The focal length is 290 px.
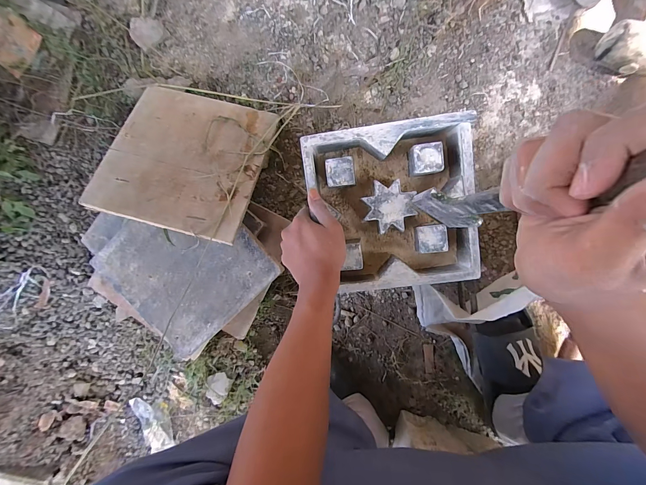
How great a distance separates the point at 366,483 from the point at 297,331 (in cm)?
19.3

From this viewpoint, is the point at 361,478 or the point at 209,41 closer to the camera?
the point at 361,478

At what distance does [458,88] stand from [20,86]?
0.765 metres

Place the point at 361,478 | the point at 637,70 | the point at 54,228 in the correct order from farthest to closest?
the point at 54,228, the point at 637,70, the point at 361,478

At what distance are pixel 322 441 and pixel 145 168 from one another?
0.463 m

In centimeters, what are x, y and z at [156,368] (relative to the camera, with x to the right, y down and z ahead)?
(-34.5, 26.0, 59.4)

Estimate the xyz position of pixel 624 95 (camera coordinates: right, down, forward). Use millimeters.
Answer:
(497, -243, 473)

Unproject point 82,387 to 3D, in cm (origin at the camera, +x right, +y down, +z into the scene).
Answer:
(-51.3, 31.0, 61.2)

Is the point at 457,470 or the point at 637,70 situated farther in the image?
the point at 637,70

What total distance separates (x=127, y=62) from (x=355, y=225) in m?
0.516

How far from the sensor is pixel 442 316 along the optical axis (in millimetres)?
475

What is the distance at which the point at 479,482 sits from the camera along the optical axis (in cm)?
35.7

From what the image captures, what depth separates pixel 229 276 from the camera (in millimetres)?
496

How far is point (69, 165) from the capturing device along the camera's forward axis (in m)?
0.569

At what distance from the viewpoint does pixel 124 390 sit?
62.3cm

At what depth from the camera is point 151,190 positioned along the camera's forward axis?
45.1 centimetres

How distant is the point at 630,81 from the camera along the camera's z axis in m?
0.463

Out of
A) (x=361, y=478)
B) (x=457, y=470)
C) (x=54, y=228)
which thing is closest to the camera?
(x=361, y=478)

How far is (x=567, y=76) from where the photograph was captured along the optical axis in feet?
1.566

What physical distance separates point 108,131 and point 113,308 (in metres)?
0.349

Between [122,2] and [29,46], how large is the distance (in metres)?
0.179

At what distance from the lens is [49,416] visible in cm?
63.3
